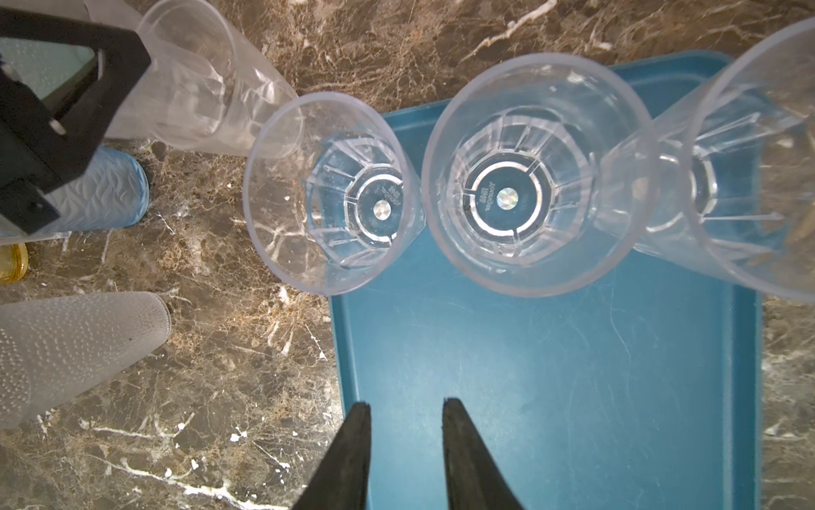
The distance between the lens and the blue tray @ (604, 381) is 19.4 centimetres.
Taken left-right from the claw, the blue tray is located 13.3 centimetres to the right.
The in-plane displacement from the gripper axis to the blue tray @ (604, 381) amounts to 13.3 centimetres to the right and 7.1 centimetres down.
